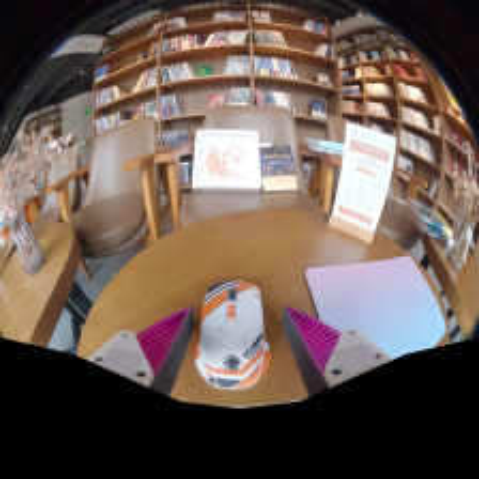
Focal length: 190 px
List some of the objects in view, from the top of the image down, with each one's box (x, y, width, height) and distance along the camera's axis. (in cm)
- dark blue book: [310, 98, 17, 22], 136.7 cm
- brown leather chair: [180, 105, 139, 120], 76.4 cm
- brown leather chair: [47, 115, 113, 144], 64.1 cm
- white sign stand: [329, 124, 69, 120], 24.6 cm
- white framed picture: [192, 128, 69, 62], 74.8 cm
- dark blue book: [261, 145, 36, 45], 74.9 cm
- white orange computer mouse: [195, 280, 77, 109], 13.1 cm

